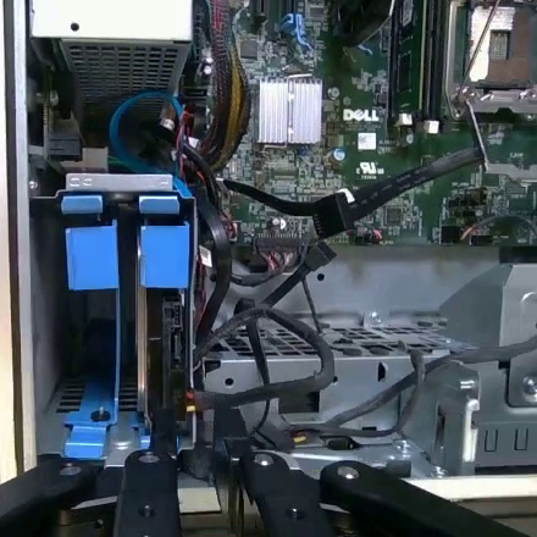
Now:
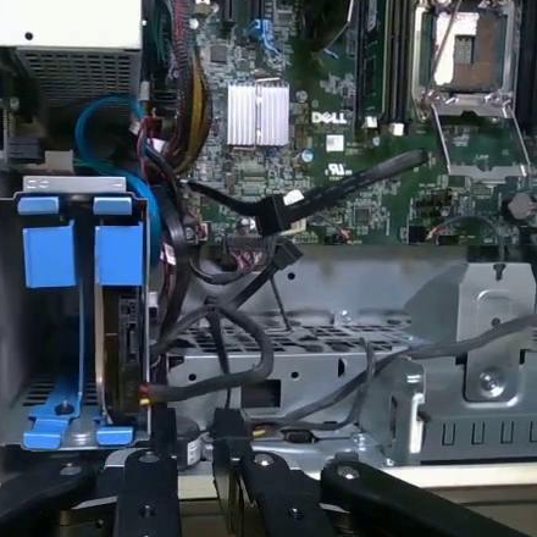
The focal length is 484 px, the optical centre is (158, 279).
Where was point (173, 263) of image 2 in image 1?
[209, 264]
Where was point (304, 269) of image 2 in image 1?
[334, 270]
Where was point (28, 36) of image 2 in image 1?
[74, 26]
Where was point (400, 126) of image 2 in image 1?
[436, 123]
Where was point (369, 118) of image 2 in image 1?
[403, 116]
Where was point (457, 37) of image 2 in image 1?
[492, 32]
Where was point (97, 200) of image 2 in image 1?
[142, 199]
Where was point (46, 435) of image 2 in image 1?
[89, 443]
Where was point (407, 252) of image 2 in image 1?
[439, 252]
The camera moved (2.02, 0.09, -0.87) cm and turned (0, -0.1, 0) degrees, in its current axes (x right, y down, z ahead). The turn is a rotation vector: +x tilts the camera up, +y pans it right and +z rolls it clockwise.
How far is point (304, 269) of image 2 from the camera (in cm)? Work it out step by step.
Same point in image 1: (334, 270)
Lens distortion: small
With the camera's turn undone = (334, 270) rotated by (0, 0.1, 0) degrees = (335, 270)
Shift in x = 335 − 304 = 31 px
Pixels from centre = 335 − 158 = 177 px
Depth = (focal length × move right − pixels from centre × move ahead) / shift = (484 × 2.02 − 177 × (-0.87)) / 31 = (977.68 − (-153.99)) / 31 = 1131.67 / 31 = 36.5 cm
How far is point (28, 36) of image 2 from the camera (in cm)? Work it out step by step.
Same point in image 1: (74, 26)
Lens distortion: small
With the camera's turn undone = (74, 26) rotated by (0, 0.1, 0) degrees = (75, 26)
Shift in x = 75 − 28 = 47 px
Pixels from centre = 75 − 158 = -83 px
Depth = (focal length × move right − pixels from centre × move ahead) / shift = (484 × 2.02 − (-83) × (-0.87)) / 47 = (977.68 − 72.21) / 47 = 905.47 / 47 = 19.3 cm
